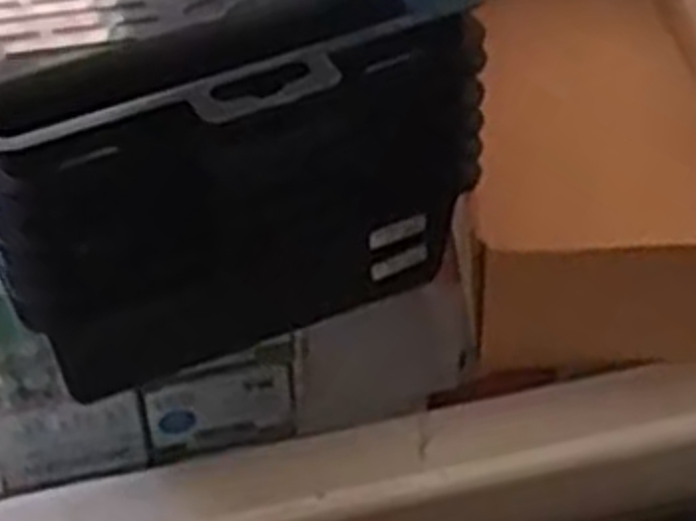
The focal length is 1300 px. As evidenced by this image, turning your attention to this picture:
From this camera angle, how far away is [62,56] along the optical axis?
398 mm

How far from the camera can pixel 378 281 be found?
434mm

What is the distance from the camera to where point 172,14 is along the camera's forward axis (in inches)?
16.20

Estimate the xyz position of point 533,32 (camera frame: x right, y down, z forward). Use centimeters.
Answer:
(8.1, -10.0, 57.4)

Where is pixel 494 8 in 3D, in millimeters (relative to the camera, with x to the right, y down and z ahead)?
(66, -114, 589)

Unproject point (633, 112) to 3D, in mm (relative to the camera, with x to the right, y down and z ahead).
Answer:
(113, -60, 529)

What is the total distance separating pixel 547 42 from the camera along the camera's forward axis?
0.566m

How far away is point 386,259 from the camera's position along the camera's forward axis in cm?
42.7

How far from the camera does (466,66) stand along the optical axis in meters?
0.382

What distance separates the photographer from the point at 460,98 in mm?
390

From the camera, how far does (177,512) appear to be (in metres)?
0.391

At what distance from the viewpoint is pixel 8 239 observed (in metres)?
0.355
